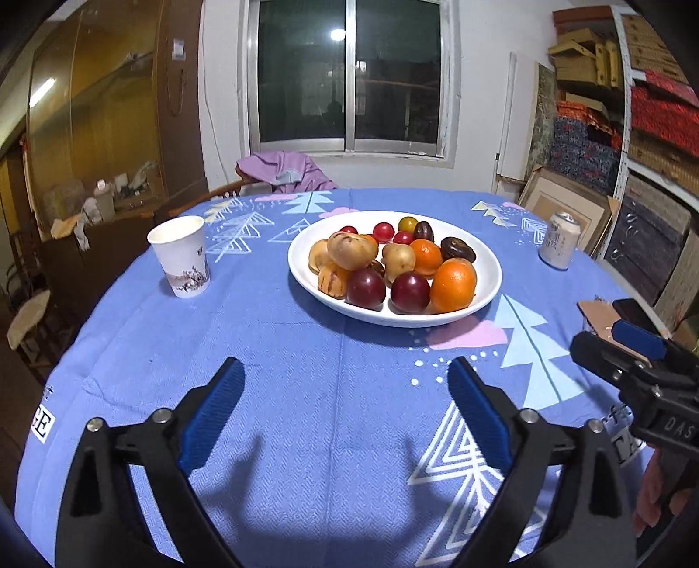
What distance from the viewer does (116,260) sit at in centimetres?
86.8

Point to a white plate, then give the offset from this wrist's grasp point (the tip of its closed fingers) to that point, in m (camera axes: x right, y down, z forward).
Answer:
(487, 280), offset (0.166, -0.044, 0.152)

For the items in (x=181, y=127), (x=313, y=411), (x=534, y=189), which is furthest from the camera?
(x=534, y=189)

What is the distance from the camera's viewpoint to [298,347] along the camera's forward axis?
23.4 centimetres

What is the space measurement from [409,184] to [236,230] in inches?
46.64

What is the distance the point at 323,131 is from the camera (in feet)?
4.34

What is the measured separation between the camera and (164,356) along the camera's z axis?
0.690 feet

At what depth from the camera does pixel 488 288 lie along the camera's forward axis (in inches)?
10.42

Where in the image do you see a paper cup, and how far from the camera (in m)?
(180,256), 0.255 m

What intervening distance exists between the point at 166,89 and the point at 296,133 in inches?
31.02

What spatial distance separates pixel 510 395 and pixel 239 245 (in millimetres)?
409

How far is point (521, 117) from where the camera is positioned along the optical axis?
3.507 ft

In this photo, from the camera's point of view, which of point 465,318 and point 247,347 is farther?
point 465,318

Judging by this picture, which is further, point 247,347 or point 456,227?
point 456,227

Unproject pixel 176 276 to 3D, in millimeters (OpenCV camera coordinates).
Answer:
(-196, -13, 268)

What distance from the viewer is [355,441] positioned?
16.3 centimetres

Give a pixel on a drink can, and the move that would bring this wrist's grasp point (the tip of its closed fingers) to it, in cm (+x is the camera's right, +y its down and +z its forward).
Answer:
(559, 239), offset (35.2, -11.4, 20.1)

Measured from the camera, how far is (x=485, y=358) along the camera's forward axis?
8.65 inches

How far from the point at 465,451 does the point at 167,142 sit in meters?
1.31

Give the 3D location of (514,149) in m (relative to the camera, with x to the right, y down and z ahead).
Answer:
(0.999, -0.820, 1.199)
